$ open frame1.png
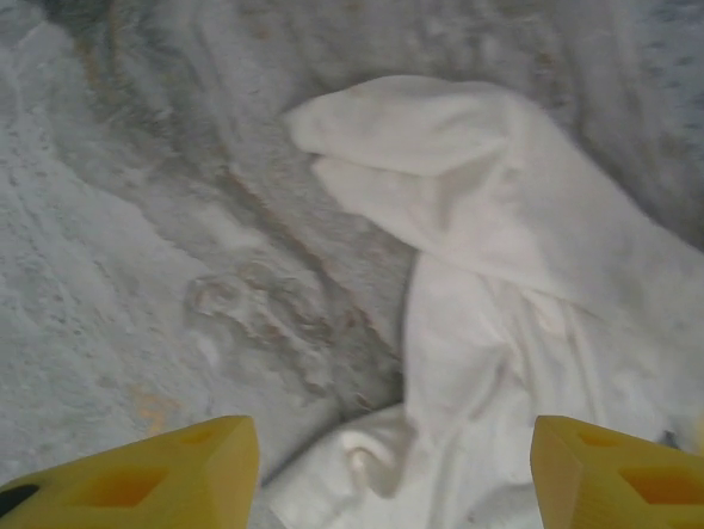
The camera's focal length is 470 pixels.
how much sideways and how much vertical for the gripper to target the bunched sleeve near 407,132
right: 0.8 cm / up: 2.2 cm
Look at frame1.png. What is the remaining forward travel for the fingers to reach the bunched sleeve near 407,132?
21.9 cm
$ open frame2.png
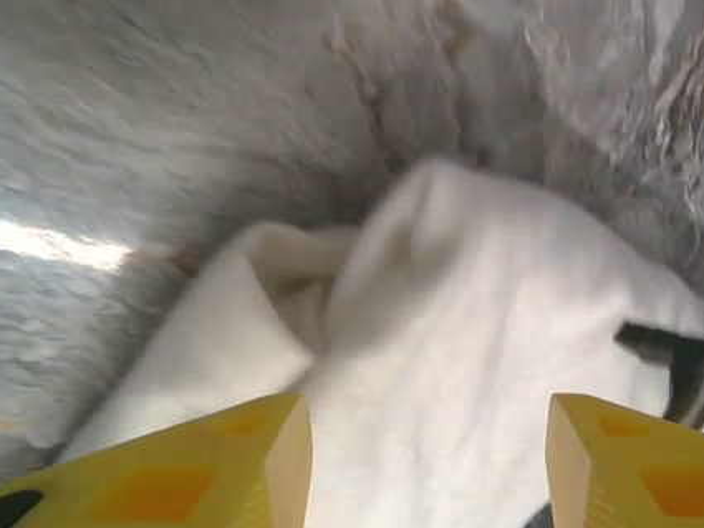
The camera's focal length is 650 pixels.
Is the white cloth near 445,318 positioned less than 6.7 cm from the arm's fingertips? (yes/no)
yes
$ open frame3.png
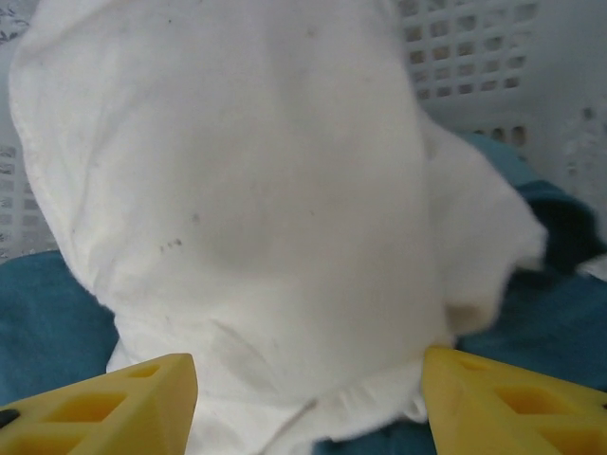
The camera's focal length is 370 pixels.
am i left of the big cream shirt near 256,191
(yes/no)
no
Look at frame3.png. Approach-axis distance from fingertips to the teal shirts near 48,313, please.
9.6 cm
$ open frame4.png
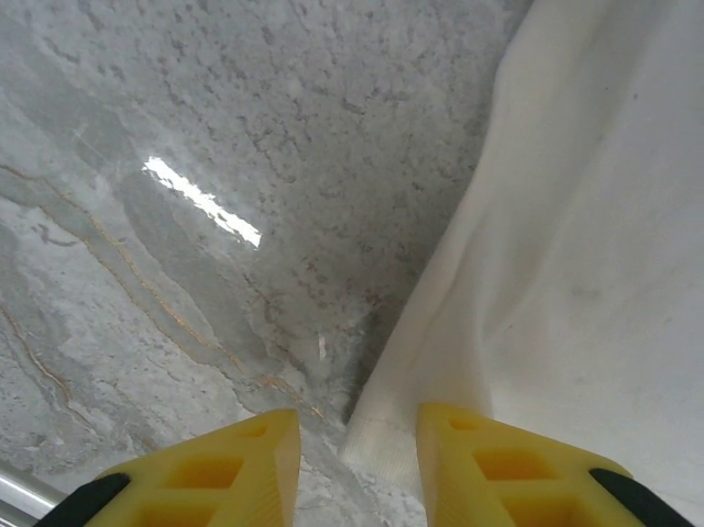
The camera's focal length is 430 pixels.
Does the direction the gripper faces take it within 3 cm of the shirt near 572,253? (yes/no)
no
